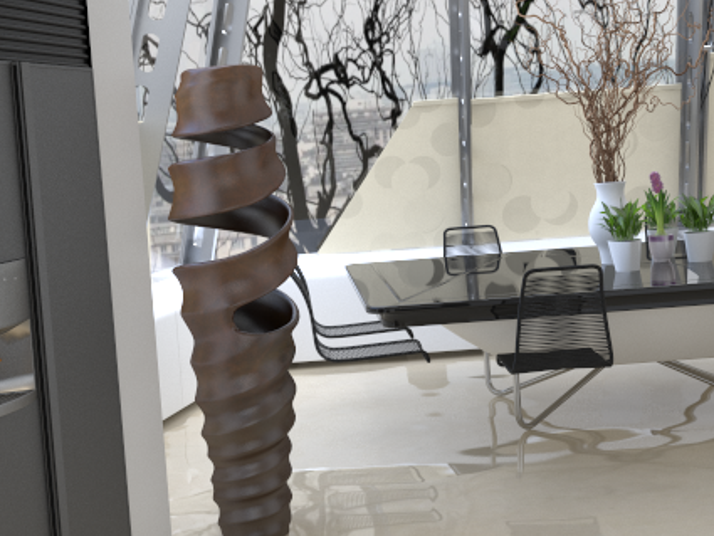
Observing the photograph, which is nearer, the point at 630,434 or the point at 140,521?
the point at 140,521

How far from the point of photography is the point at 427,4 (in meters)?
9.98

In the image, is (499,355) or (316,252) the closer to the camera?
(499,355)

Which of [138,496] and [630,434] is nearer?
[138,496]

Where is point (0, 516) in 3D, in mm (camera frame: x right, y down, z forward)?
(-946, 661, 3924)

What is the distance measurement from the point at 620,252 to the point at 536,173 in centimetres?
296

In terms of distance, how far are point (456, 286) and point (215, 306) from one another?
6.79ft

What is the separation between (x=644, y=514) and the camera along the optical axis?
5782mm

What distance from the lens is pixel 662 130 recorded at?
34.0 feet

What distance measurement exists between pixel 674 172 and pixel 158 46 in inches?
156

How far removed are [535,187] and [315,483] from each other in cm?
430

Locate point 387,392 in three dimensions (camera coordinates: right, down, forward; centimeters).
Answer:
(18, 74, 893)

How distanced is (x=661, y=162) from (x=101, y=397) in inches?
259

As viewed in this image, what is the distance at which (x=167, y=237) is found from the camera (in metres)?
9.96

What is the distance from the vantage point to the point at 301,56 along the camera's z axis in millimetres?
10048

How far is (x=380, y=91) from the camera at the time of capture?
10.2m

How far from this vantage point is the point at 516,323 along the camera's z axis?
704 centimetres

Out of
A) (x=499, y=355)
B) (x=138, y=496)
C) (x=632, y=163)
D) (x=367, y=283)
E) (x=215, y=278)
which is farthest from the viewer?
(x=632, y=163)

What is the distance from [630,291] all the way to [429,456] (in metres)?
1.23

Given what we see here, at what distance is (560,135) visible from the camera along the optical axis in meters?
10.3

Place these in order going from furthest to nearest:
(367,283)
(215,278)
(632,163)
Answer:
(632,163)
(367,283)
(215,278)

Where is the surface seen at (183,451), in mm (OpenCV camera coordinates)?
(-883, 933, 7572)

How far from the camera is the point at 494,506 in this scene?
6051 mm
